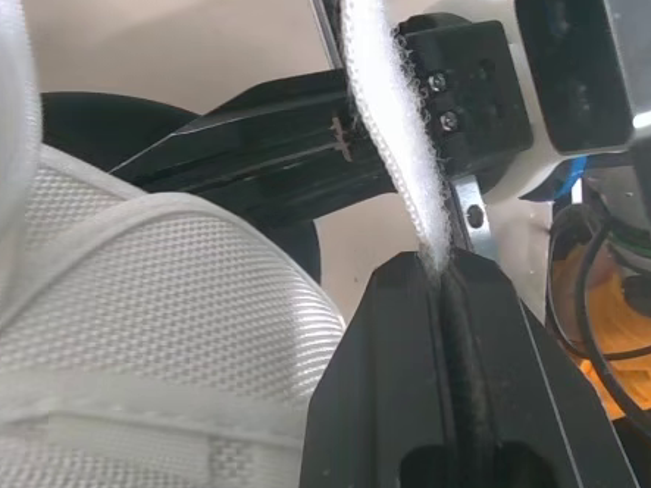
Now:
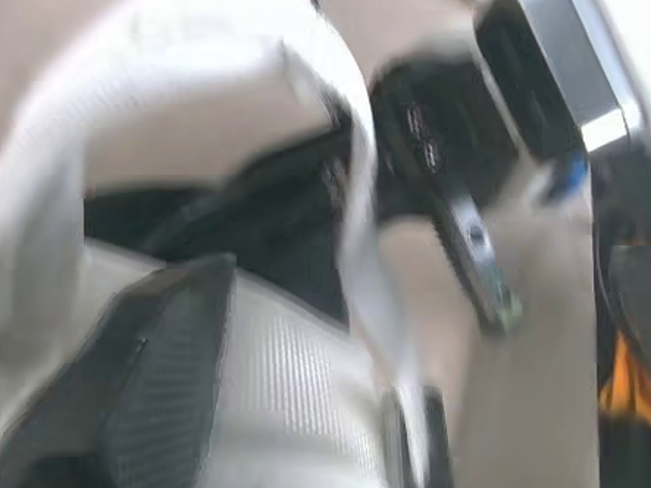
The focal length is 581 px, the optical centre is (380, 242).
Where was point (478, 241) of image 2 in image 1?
[476, 220]
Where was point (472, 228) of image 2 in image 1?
[471, 207]
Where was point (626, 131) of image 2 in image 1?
out of view
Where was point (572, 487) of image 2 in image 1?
hidden
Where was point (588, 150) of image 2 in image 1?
[635, 131]
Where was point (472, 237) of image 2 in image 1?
[470, 215]
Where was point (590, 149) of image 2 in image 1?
[637, 130]
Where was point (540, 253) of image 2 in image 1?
[501, 249]
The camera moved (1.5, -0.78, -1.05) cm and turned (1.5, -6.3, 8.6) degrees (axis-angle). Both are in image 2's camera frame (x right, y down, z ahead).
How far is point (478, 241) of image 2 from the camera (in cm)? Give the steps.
Match in image 1: (476, 220)
Lens distortion: small
Corrected for the turn = (476, 220) rotated by (-1.5, 6.3, -8.6) degrees = (539, 216)
Disparity in x = 539 - 478 = 61 px
Pixels from centre = 539 - 380 = 159 px
Depth = (focal length × move right - pixels from centre × move ahead) / disparity = (581 × 1.5 - 159 × (-1.05)) / 61 = (871.5 - (-166.95)) / 61 = 1038.45 / 61 = 17.0 cm
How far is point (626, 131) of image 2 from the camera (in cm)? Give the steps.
Match in image 1: out of view, so can't triangulate
Depth by eye ≈ 11.2 cm
